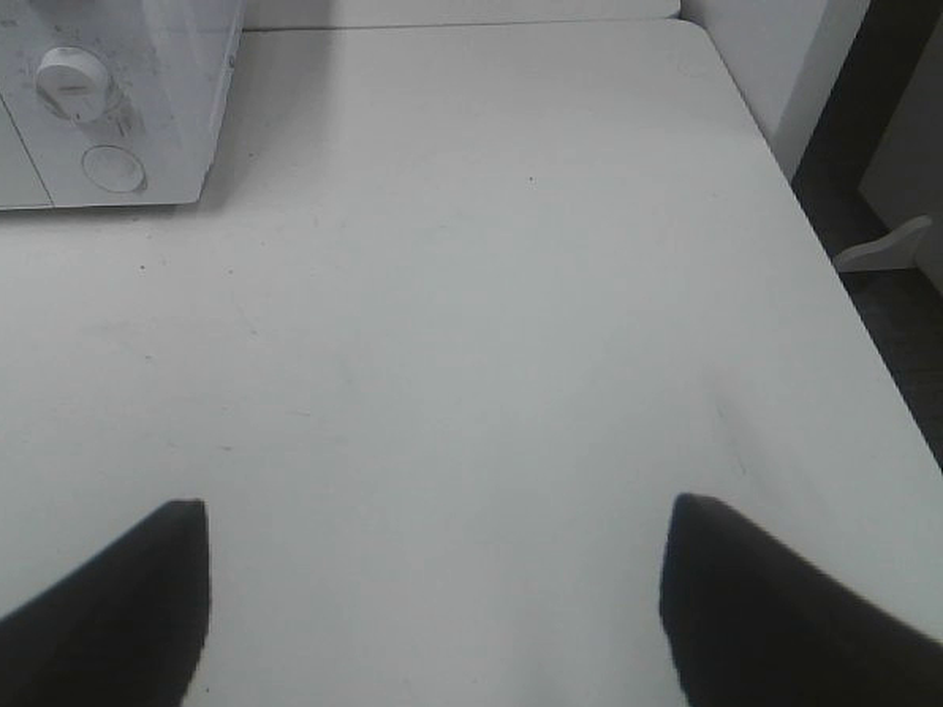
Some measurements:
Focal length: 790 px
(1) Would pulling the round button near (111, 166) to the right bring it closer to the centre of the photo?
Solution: yes
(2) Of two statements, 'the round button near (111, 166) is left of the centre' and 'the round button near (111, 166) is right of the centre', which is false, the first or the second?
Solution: the second
